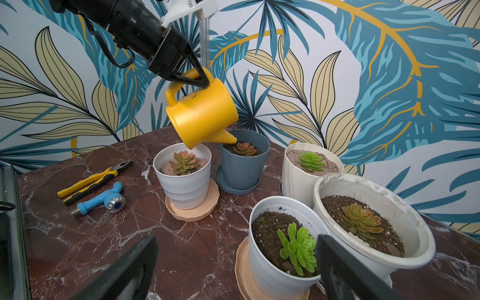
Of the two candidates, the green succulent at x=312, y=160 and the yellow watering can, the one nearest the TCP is the yellow watering can.
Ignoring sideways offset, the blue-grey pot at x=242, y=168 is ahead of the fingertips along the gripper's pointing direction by 28.9 centimetres.
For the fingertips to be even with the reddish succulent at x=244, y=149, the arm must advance 34.3 centimetres.
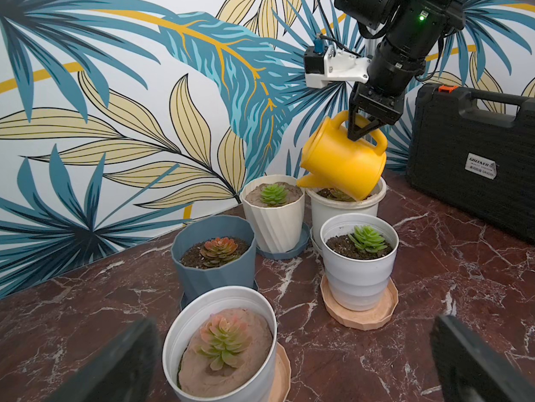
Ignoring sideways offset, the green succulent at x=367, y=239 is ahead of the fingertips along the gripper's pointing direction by 31.8 centimetres.
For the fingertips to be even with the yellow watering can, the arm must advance 34.6 centimetres.
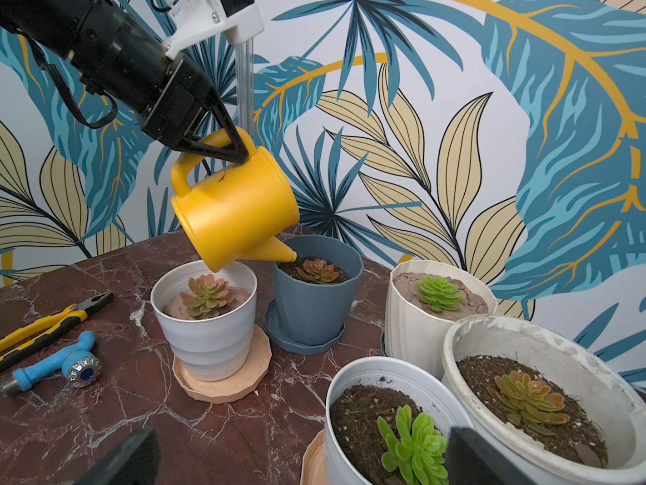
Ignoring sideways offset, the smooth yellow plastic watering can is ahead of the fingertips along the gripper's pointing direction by 23.8 centimetres.
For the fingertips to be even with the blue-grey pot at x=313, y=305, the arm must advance 29.0 centimetres.
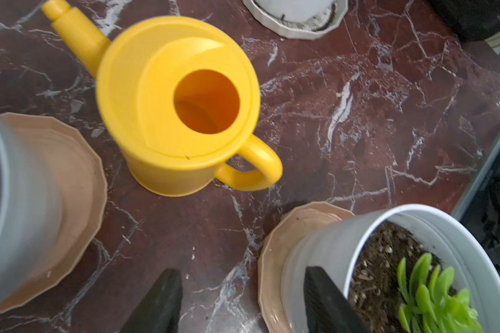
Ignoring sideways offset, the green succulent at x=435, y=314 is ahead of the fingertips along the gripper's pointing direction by 3.5 centimetres.
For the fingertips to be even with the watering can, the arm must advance 9.0 centimetres.
